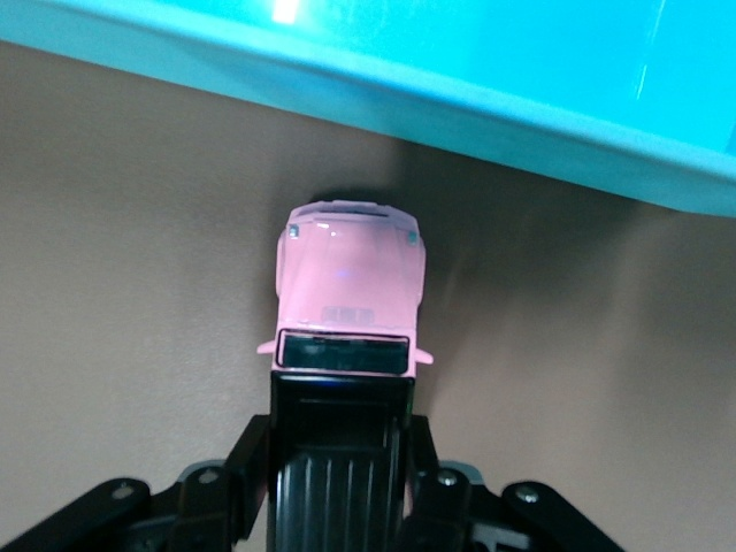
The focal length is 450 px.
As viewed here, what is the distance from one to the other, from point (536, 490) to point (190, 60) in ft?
0.442

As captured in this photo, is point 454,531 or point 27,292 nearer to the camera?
point 454,531

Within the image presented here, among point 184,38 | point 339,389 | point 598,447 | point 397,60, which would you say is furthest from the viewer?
point 598,447

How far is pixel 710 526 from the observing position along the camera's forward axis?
206mm

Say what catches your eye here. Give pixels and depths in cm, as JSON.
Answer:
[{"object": "bin wall", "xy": [483, 92], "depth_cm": 8.5}, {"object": "pink hood", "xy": [351, 288], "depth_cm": 14.4}]

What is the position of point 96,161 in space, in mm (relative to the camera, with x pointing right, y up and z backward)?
(-105, 44, -168)

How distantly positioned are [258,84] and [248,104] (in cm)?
4.9

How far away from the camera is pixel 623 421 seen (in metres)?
0.196

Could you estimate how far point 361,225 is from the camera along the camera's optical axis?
5.77 inches

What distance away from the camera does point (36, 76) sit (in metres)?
0.163

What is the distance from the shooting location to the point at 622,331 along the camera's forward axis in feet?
0.621

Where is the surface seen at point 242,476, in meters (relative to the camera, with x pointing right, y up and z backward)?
(-0.035, -0.055, -0.121)

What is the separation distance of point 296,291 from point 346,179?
0.179 ft

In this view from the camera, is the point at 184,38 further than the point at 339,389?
No

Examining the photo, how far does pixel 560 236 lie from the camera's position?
18.2 centimetres

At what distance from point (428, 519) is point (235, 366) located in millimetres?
113

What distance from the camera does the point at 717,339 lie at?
19.2 cm

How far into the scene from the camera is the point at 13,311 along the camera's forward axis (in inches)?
6.89
